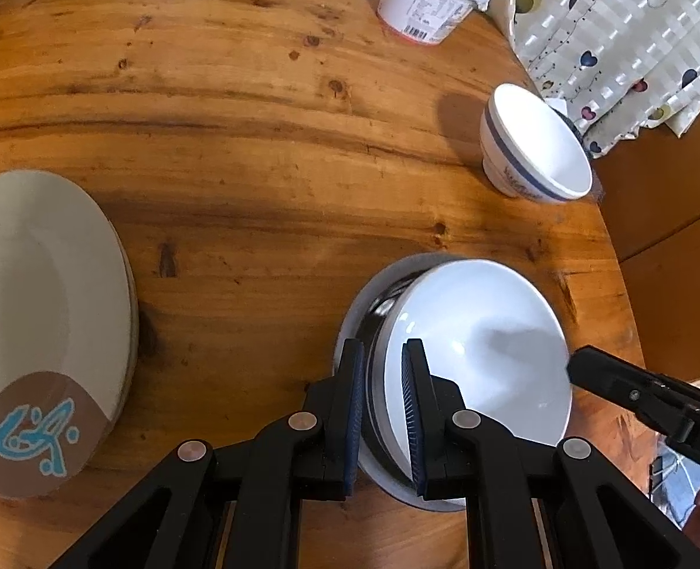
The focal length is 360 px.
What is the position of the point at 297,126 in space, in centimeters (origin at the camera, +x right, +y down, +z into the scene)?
(-3.8, -10.7, 22.9)

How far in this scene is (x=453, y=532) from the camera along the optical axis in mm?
171

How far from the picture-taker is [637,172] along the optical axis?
73.9 cm

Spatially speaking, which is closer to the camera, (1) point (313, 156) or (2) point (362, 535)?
(2) point (362, 535)

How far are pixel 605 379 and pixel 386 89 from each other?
273 mm

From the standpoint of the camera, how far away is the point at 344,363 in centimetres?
10.9

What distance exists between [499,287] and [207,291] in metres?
0.146

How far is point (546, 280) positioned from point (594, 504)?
0.256 meters

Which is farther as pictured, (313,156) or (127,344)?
(313,156)

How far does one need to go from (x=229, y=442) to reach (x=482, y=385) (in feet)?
0.411

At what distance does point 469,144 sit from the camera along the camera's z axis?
0.961ft

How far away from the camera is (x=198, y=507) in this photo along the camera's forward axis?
57mm

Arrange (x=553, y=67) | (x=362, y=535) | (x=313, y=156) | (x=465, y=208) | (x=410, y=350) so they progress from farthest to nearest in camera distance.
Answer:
(x=553, y=67) → (x=465, y=208) → (x=313, y=156) → (x=362, y=535) → (x=410, y=350)

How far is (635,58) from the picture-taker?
1.715 ft

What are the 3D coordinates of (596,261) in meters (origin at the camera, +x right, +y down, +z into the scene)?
(0.256, -0.020, 0.312)

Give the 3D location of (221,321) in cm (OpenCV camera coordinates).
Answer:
(-6.4, 1.9, 17.2)

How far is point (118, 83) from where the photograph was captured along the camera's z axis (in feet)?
0.614

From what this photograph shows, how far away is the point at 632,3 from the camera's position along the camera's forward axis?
0.416 meters

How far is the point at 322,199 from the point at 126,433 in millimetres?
171

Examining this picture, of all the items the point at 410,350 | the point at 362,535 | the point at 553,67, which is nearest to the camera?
the point at 410,350

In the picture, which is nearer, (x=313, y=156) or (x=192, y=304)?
(x=192, y=304)

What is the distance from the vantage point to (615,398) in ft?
0.416

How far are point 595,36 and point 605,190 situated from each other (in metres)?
0.474
